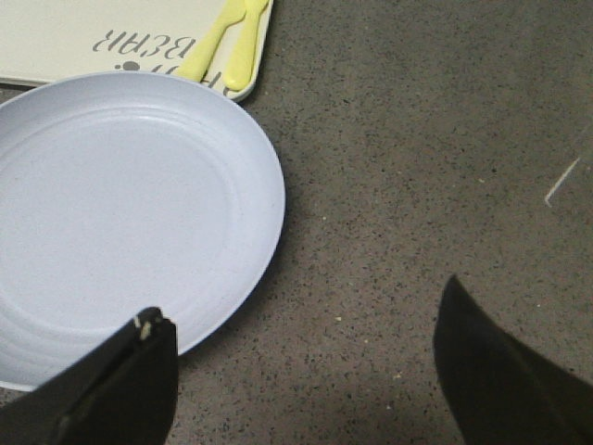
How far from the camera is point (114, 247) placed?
0.960ft

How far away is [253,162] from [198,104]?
0.07 metres

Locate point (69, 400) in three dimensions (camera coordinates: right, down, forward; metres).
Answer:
(-0.036, 0.030, 0.074)

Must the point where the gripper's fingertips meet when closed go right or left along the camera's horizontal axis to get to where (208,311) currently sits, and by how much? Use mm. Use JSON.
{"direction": "left", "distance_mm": 51}

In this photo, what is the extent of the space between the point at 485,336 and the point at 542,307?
22.7cm

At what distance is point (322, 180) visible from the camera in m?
0.33

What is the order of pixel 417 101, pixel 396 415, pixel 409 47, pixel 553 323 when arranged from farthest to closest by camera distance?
pixel 409 47
pixel 417 101
pixel 553 323
pixel 396 415

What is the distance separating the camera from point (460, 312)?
0.10 meters

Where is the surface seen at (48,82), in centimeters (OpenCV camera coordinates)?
(-18.7, -9.8, 35.1)

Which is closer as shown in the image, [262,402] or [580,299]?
[262,402]

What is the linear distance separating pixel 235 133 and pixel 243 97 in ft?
0.17

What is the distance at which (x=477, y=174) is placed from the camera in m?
0.34

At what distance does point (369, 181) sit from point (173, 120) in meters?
0.15

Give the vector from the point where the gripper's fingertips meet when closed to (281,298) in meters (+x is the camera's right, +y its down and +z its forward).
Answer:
(-0.011, 0.021, 0.164)

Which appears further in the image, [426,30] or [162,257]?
[426,30]

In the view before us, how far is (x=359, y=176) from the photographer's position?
1.090ft

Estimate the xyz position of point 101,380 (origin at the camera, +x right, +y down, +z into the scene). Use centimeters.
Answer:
(-3.4, 2.9, 8.0)

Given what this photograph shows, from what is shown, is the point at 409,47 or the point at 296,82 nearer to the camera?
the point at 296,82

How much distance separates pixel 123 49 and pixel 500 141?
318 mm

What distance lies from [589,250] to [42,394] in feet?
1.09

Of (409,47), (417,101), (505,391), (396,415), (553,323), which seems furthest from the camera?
(409,47)

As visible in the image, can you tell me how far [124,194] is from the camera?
314 mm

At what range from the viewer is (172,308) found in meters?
0.27

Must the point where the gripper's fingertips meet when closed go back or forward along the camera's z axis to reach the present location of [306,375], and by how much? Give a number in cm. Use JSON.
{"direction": "forward", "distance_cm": 14.0}

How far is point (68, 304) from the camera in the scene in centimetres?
27.2

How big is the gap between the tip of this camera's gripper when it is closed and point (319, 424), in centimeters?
15.1

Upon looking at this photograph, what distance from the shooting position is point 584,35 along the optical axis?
1.412 ft
